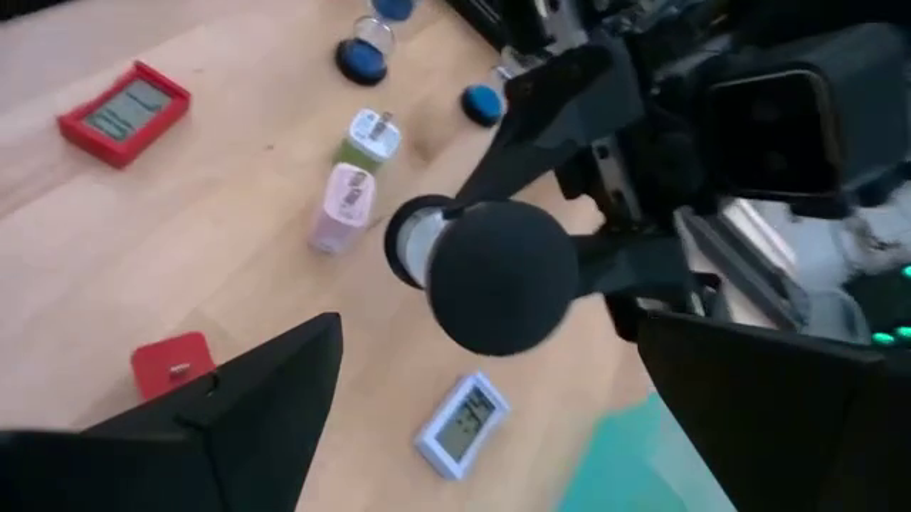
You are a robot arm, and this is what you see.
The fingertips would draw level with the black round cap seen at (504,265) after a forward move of 0.030 m.
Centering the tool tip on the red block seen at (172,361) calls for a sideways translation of 0.128 m left.
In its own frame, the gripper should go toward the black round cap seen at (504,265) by 0.004 m right and 0.006 m up.
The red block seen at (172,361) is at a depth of 0.191 m.
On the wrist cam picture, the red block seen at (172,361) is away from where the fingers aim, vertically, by 0.053 m down.
